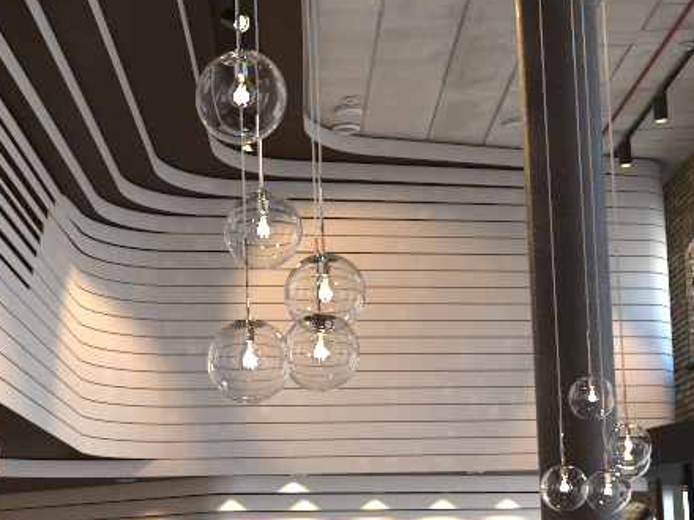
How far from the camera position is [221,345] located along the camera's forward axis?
8.91 ft

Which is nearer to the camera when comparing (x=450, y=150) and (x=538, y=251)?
(x=538, y=251)

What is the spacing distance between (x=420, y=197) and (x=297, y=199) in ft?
4.39

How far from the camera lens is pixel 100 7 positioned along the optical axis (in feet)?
33.9

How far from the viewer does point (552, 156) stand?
6.87 metres

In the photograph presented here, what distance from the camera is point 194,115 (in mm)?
12722

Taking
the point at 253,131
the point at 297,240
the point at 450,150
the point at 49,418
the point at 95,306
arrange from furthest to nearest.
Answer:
the point at 450,150
the point at 95,306
the point at 49,418
the point at 297,240
the point at 253,131

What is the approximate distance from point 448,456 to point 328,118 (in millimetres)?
3705

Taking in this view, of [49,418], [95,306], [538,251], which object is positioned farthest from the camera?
[95,306]

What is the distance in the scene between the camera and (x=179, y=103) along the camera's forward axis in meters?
12.4

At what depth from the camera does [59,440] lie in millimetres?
11929

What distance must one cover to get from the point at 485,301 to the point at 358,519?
8.89ft

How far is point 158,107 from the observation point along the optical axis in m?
12.5

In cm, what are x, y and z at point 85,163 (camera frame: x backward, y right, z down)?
(-1267, -235, -87)

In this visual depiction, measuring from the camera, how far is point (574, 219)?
6.78 m

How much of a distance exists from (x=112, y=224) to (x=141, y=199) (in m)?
0.38

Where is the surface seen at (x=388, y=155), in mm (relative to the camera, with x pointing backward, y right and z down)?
(-14823, 416, -1058)

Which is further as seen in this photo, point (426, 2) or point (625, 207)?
point (625, 207)

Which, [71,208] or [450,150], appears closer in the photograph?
[71,208]

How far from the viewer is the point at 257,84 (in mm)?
2578

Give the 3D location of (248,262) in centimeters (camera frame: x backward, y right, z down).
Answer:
(-303, -21, 1)

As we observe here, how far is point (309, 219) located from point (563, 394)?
847 centimetres

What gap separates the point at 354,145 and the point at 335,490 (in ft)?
11.8
